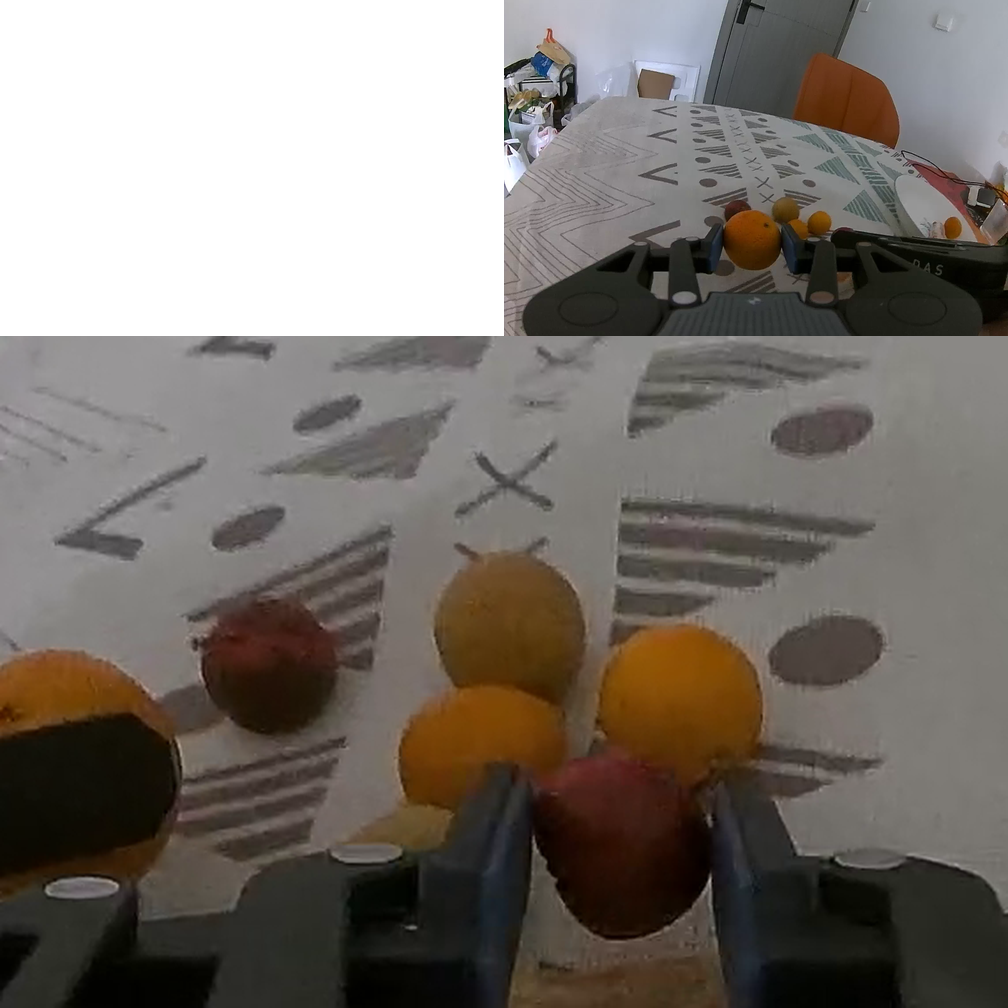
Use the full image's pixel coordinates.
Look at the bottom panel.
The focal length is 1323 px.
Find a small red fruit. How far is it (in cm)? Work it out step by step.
Location: (620, 835)
Endpoints: (593, 753), (659, 931)
Span in the image = √((659 - 593)² + (931 - 753)²) = 190 px
Physical span ≈ 1.9 cm
Distance from the camera = focal length · physical span / span in the image = 1323 · 1.9 / 190 = 13.2 cm
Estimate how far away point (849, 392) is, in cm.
25.5
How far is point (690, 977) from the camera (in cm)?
16.6
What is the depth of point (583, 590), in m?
0.240
